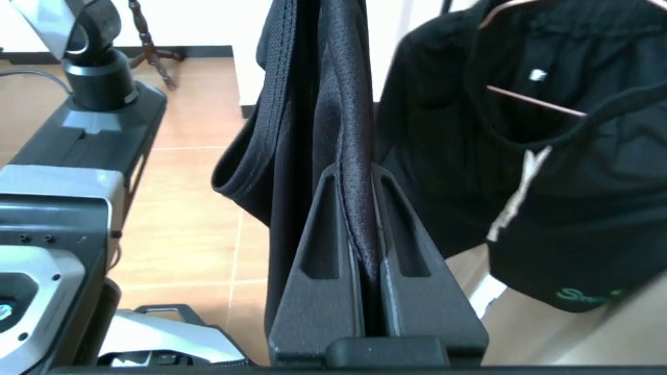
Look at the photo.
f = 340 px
Could you tell me how far apart the surface at x=436, y=261 and the surface at x=320, y=147 really are?
My estimate is 7.0 centimeters.
At what distance from the camera does the surface at x=298, y=96 appear?
About 14.7 centimeters from the camera.
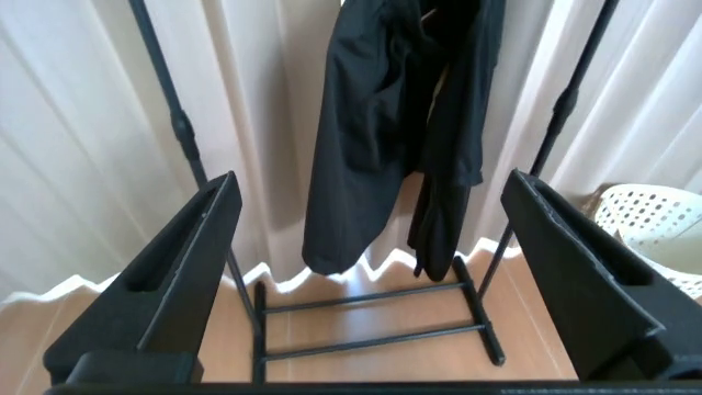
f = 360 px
Could you tell me how far apart the surface at x=323, y=241 and the surface at x=659, y=257 really are?
My estimate is 132.9 centimeters.
At what distance from the camera does the surface at x=323, y=241 appear?
About 48.0 centimeters from the camera.
